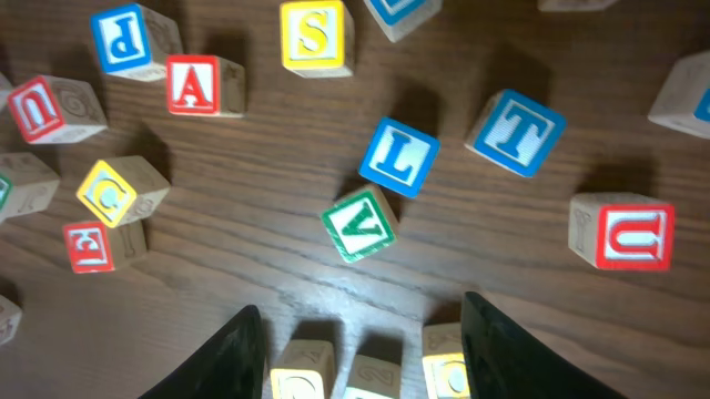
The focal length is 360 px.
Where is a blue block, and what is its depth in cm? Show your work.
Location: (403, 150)
Opposite edges: (369, 145), (428, 170)
Span in pixels = √((428 - 369)² + (170 - 145)²) = 64 px
Real span ≈ 3.0 cm
Depth = focal length × real span / span in pixels = 360 × 3.0 / 64 = 16.9 cm
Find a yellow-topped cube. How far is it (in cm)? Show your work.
Location: (124, 188)
Opposite edges: (96, 216), (149, 163)
Span in pixels = √((149 - 96)² + (216 - 163)²) = 75 px
Real span ≈ 4.1 cm
Depth = focal length × real span / span in pixels = 360 × 4.1 / 75 = 19.7 cm
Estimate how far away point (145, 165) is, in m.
0.221
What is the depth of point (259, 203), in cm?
21.9
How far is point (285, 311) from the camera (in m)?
0.228
